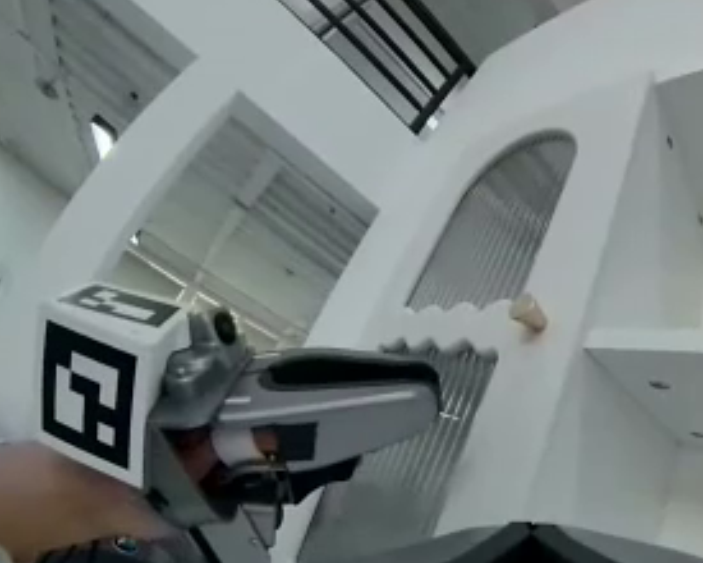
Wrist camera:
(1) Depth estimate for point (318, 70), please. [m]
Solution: 1.706
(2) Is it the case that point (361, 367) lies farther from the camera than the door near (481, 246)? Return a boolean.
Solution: False
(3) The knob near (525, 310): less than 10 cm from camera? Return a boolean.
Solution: False
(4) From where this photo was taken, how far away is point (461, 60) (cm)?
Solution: 225.5
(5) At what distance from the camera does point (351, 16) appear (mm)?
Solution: 2113
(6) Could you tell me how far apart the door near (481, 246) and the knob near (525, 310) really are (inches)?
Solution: 6.2
